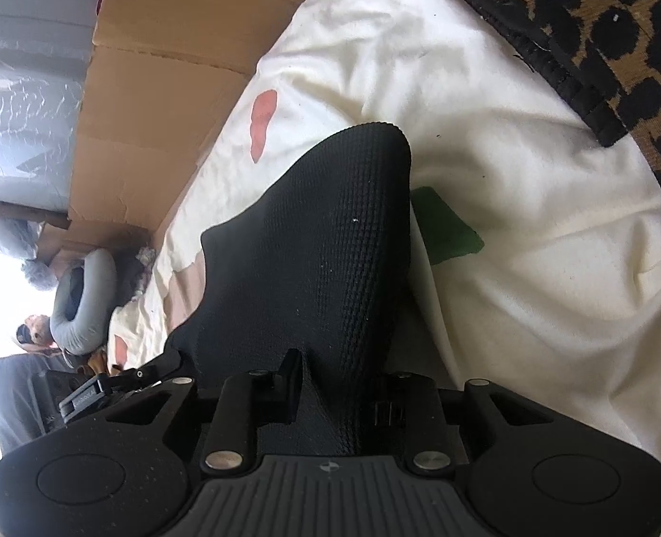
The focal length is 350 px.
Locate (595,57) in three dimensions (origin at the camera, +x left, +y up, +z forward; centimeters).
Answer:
(-7.6, 6.2, 6.7)

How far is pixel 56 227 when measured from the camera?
0.63 metres

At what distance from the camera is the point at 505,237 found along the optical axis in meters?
0.13

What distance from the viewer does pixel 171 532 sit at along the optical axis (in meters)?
0.04

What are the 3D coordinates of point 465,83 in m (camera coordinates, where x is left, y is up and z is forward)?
(-0.062, 0.086, 0.140)

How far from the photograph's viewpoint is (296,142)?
25.6 centimetres

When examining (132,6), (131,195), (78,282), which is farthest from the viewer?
(78,282)

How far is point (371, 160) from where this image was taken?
4.21 inches

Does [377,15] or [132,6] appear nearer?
[377,15]

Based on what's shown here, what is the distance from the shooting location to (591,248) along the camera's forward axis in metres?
0.10

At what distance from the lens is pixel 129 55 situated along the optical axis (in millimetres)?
296

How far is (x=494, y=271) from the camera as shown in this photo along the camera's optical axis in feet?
0.41

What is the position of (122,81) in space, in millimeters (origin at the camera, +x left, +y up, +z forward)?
(251, 228, 333)

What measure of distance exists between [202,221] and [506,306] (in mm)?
373

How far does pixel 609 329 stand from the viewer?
0.09 meters

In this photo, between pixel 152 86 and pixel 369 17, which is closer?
pixel 369 17

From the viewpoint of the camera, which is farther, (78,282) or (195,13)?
(78,282)

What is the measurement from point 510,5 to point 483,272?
10.7cm

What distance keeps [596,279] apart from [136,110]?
0.51 meters

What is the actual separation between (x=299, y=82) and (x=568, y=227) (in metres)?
0.23

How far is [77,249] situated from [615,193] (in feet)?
3.12

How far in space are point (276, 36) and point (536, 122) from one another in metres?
0.32

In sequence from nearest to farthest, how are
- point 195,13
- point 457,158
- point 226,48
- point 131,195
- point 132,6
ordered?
point 457,158
point 132,6
point 195,13
point 226,48
point 131,195
